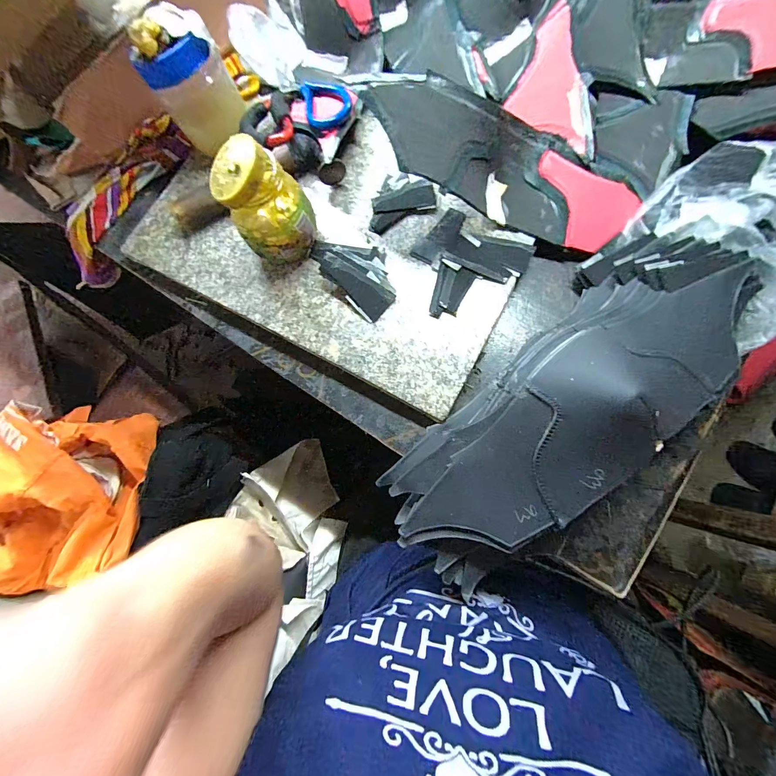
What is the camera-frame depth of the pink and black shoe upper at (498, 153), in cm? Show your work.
Edges: (364, 89), (619, 230)
Real size across the view ≈ 27.0 cm
Size in the image = √((619 - 364)² + (230 - 89)²) = 291 px
Focal length ≈ 350 px
Distance from the camera = focal length × real size / size in the image = 350 × 27.0 / 291 = 32.5 cm
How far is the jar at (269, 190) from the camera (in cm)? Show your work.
Edges: (223, 144), (305, 258)
Real size across the view ≈ 12.9 cm
Size in the image = √((305 - 223)² + (258 - 144)²) = 140 px
Distance from the camera = focal length × real size / size in the image = 350 × 12.9 / 140 = 32.2 cm
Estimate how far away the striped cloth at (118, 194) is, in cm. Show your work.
Edges: (174, 122), (80, 286)
Real size across the view ≈ 23.8 cm
Size in the image = √((174 - 80)² + (286 - 122)²) = 189 px
Distance from the camera = focal length × real size / size in the image = 350 × 23.8 / 189 = 44.1 cm
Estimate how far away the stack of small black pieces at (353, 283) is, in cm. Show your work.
Edges: (316, 241), (384, 313)
Real size across the view ≈ 9.7 cm
Size in the image = √((384 - 316)² + (313 - 241)²) = 99 px
Distance from the camera = focal length × real size / size in the image = 350 × 9.7 / 99 = 34.3 cm
